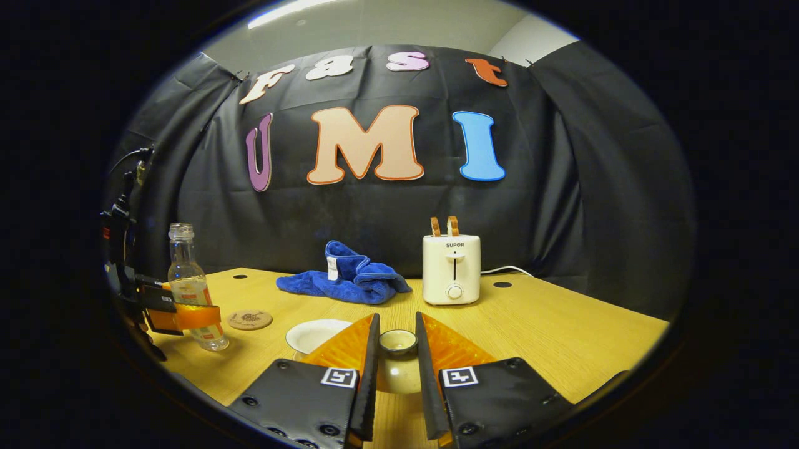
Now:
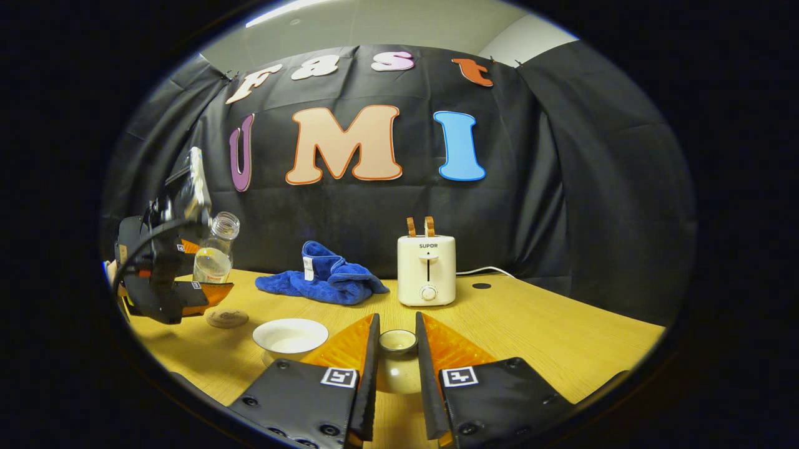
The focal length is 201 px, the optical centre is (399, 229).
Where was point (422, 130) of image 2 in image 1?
[442, 130]
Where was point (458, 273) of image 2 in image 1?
[482, 272]
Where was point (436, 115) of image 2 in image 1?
[454, 115]
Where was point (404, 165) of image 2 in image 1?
[425, 165]
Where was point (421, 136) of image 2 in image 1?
[441, 136]
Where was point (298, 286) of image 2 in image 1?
[321, 286]
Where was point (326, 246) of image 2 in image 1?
[348, 245]
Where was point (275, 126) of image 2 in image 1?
[293, 126]
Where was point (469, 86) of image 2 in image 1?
[485, 87]
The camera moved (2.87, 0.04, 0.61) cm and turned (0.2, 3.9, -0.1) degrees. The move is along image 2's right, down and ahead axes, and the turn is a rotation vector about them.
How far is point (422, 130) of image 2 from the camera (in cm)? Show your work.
In image 1: (442, 130)
Lens distortion: too large to triangulate
Depth by eye ≈ 62.8 cm
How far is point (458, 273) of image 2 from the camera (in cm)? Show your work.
In image 1: (482, 272)
Lens distortion: too large to triangulate
Depth by eye ≈ 67.2 cm
